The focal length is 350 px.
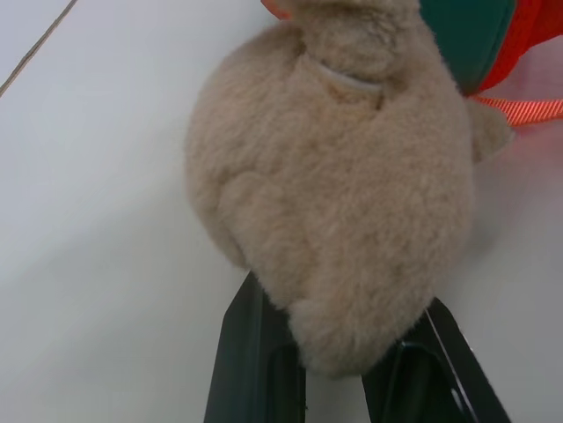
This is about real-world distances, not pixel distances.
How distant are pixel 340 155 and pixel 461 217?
23 millimetres

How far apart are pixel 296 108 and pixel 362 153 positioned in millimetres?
13

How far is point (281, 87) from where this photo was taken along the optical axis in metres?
0.061

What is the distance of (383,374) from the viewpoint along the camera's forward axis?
6.2 centimetres

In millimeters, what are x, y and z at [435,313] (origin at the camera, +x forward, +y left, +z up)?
(60, -27, -18)

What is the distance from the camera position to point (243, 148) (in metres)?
0.060

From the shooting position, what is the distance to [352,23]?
0.055m

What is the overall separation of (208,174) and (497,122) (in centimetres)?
7.4

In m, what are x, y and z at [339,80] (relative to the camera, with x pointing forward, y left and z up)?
(0.058, -0.010, 0.022)

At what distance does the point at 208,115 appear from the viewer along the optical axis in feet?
0.213

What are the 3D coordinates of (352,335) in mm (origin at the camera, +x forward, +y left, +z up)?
(55, -11, -20)

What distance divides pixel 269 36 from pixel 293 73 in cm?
1.0

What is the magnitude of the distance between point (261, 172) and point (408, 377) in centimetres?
4.3

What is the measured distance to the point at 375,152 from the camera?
2.26 inches

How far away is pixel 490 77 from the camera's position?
10.9 centimetres

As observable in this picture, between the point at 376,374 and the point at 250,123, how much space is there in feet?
0.167

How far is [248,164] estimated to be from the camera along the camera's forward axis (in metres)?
0.060

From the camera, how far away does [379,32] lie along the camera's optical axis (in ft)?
0.179
